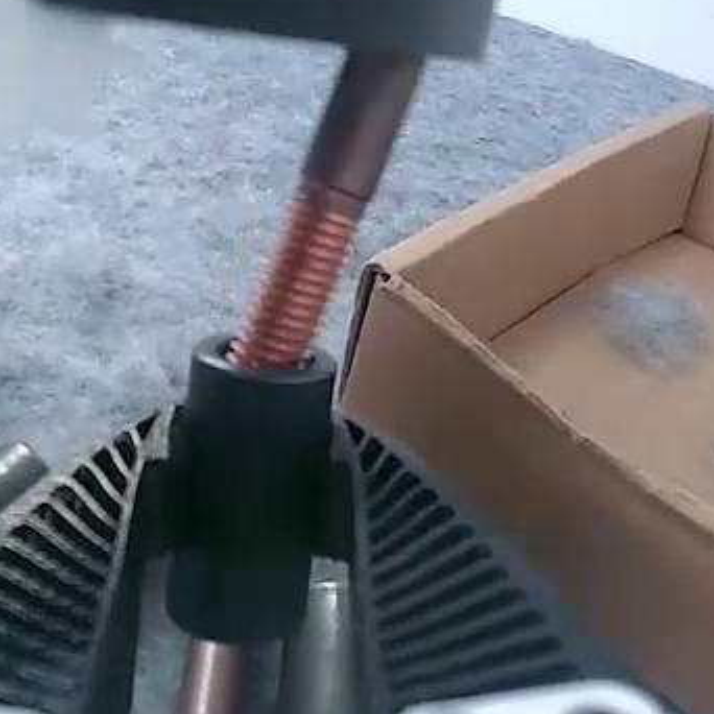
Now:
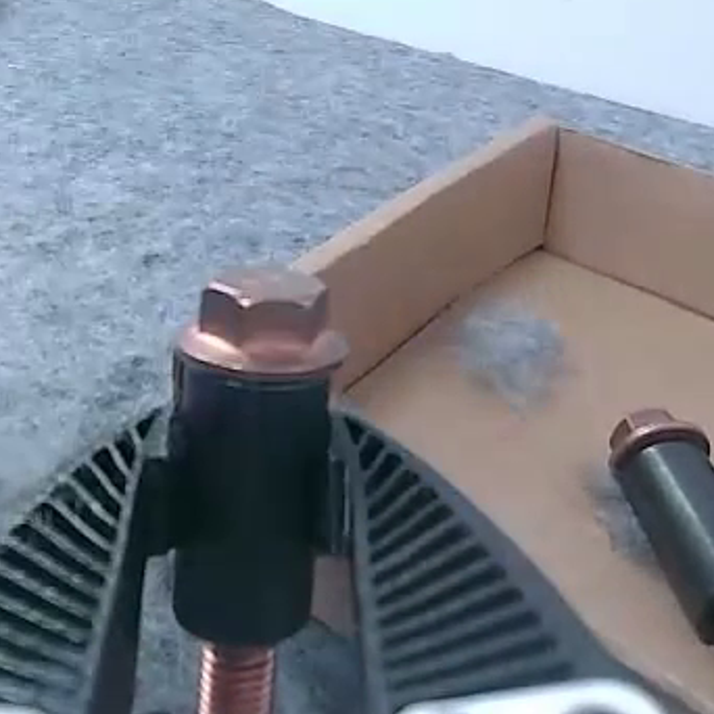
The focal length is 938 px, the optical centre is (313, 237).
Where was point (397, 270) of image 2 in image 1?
[553, 231]
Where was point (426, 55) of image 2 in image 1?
[564, 40]
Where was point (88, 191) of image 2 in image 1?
[245, 136]
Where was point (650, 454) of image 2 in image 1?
out of view
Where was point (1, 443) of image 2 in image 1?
[176, 349]
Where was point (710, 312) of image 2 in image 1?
out of view
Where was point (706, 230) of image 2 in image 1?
out of view
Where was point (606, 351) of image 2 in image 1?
out of view
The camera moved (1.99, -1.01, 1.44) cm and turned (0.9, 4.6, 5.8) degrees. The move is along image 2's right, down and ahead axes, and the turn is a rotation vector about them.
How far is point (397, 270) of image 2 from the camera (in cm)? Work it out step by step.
Same point in image 1: (553, 231)
Lens distortion: small
With the camera's turn undone = (553, 231) rotated by (-0.9, -4.6, -5.8) degrees = (473, 226)
Shift in x = 473 − 397 = 76 px
Pixels from centre = 473 − 313 = 160 px
Depth = (focal length × move right − pixels from centre × move ahead) / shift = (938 × 1.99 − 160 × 1.44) / 76 = (1866.62 − 230.4) / 76 = 1636.22 / 76 = 21.5 cm
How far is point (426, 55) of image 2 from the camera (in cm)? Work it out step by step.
Same point in image 1: (564, 40)
Lens distortion: small
With the camera's turn undone = (564, 40) rotated by (-0.9, -4.6, -5.8) degrees = (464, 38)
Shift in x = 464 − 426 = 38 px
Pixels from centre = 464 − 313 = 151 px
Depth = (focal length × move right − pixels from centre × move ahead) / shift = (938 × 1.99 − 151 × 1.44) / 38 = (1866.62 − 217.44) / 38 = 1649.18 / 38 = 43.4 cm
